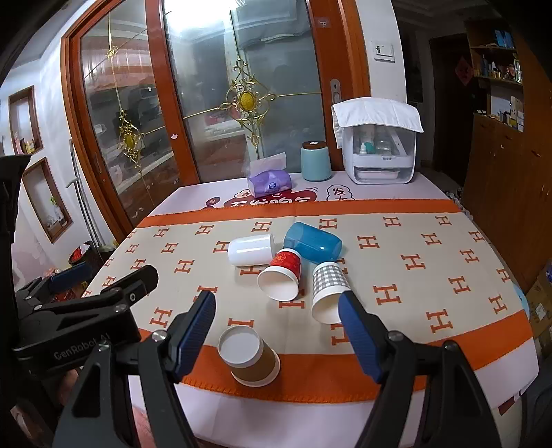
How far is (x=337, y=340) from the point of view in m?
0.28

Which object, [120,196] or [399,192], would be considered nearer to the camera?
[399,192]

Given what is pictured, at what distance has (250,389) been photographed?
240 mm

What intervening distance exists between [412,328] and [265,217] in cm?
45.8

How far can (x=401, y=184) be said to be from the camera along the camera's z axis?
656 millimetres

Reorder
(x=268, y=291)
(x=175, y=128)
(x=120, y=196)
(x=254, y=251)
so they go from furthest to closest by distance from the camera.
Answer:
(x=120, y=196), (x=175, y=128), (x=254, y=251), (x=268, y=291)

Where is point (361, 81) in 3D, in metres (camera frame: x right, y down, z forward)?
(0.314, -0.581, 0.581)

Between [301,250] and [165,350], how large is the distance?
0.35 meters

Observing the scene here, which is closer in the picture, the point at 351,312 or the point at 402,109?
the point at 351,312

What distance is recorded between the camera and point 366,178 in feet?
2.19

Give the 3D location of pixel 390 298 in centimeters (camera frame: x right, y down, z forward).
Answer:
(20.1, 10.8, 32.3)

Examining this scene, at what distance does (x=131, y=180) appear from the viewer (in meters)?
1.33

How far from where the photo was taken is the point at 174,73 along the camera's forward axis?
623 mm

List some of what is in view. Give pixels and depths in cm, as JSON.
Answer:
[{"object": "blue cup", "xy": [312, 243], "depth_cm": 40.1}, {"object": "brown paper cup", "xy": [250, 355], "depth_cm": 21.1}, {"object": "grey checked paper cup", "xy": [328, 293], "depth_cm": 28.0}, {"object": "white cup", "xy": [250, 250], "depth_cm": 41.5}, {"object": "red paper cup", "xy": [281, 274], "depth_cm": 33.9}]

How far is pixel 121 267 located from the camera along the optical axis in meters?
0.50

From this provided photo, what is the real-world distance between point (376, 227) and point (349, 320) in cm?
44.0

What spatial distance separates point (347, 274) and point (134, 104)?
2269mm

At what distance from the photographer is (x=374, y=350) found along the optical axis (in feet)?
0.24
